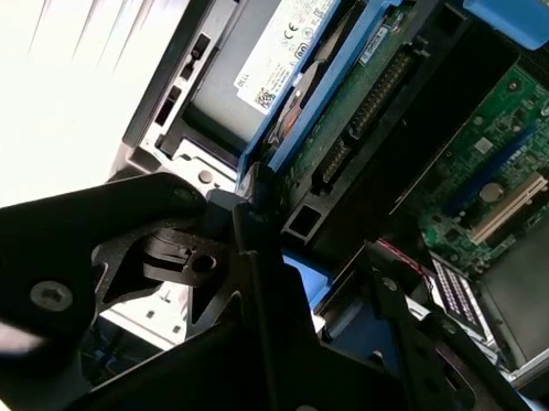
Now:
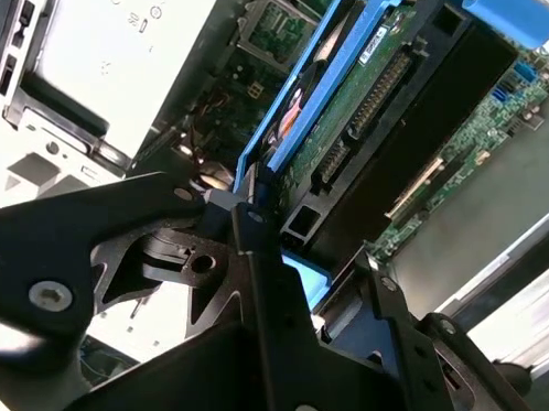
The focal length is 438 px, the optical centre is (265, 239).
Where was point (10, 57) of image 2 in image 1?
[174, 89]
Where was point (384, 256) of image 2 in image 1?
[473, 272]
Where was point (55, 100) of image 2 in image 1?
[209, 130]
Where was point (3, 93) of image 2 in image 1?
[161, 123]
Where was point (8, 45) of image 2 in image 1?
[175, 77]
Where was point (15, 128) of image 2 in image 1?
[170, 157]
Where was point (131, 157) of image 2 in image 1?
hidden
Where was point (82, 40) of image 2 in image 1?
[247, 72]
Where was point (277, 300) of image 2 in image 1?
on the gripper
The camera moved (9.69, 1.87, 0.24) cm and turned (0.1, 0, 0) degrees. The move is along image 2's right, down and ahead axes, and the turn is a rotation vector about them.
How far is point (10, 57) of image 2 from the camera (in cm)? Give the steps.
Match in image 1: (174, 89)
Lens distortion: small
Corrected for the turn = (174, 89) rotated by (-0.1, 0, 0) degrees = (174, 90)
Parallax in x = 174 − 10 = 164 px
Pixels from centre = 174 − 265 = -91 px
Depth = (focal length × move right − pixels from centre × move ahead) / parallax = (438 × 9.69 − (-91) × 0.24) / 164 = (4244.22 − (-21.84)) / 164 = 4266.06 / 164 = 26.0 cm
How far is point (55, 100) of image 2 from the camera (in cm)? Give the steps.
Match in image 1: (209, 130)
Lens distortion: small
Corrected for the turn = (209, 130) rotated by (-0.1, 0, 0) degrees = (209, 131)
Parallax in x = 209 − 55 = 154 px
Pixels from centre = 209 − 265 = -56 px
Depth = (focal length × move right − pixels from centre × move ahead) / parallax = (438 × 9.69 − (-56) × 0.24) / 154 = (4244.22 − (-13.44)) / 154 = 4257.66 / 154 = 27.6 cm
